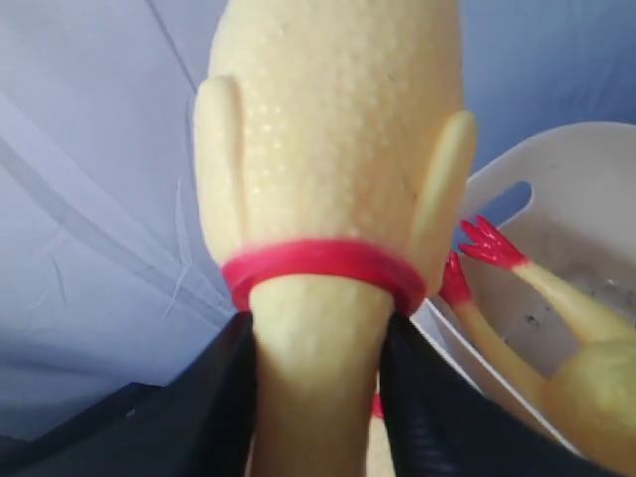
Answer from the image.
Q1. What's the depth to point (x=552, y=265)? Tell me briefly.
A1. In this image, the depth of point (x=552, y=265) is roughly 398 millimetres.

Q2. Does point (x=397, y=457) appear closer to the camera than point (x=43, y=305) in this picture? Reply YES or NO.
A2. YES.

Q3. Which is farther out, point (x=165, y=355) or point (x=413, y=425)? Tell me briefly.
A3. Comparing how far point (x=165, y=355) and point (x=413, y=425) are from the camera, the farther is point (x=165, y=355).

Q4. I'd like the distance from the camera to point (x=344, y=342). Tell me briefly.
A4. Measured from the camera, point (x=344, y=342) is 93 millimetres away.

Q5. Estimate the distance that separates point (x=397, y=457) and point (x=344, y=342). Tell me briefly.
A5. As the crow flies, point (x=397, y=457) to point (x=344, y=342) is 29 millimetres.

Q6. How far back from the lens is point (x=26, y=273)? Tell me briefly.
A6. In camera coordinates, point (x=26, y=273) has a depth of 472 millimetres.

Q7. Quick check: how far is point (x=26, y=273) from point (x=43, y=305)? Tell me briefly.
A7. A string stretched from point (x=26, y=273) to point (x=43, y=305) would measure 49 millimetres.

